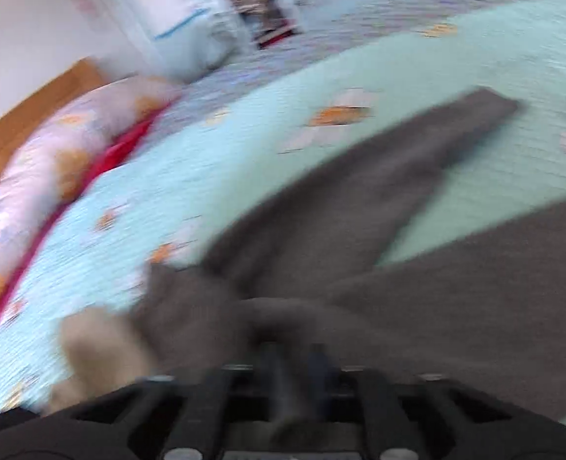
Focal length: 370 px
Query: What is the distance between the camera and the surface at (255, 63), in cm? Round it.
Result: 124 cm
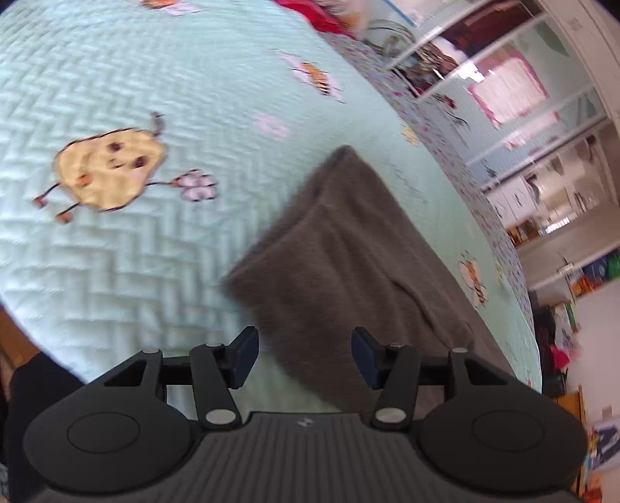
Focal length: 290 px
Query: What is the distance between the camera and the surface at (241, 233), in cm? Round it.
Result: 22 cm
